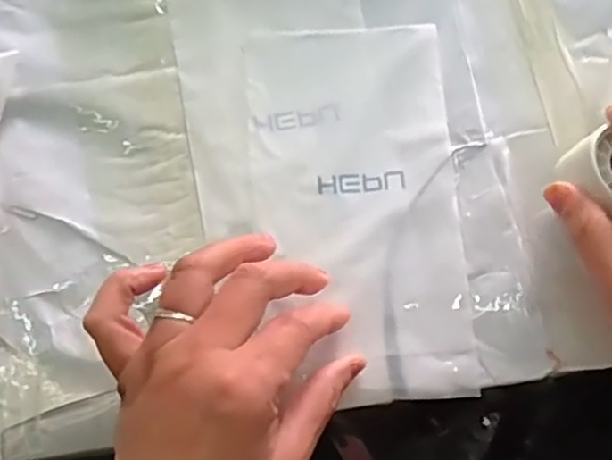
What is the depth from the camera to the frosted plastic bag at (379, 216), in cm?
36.6
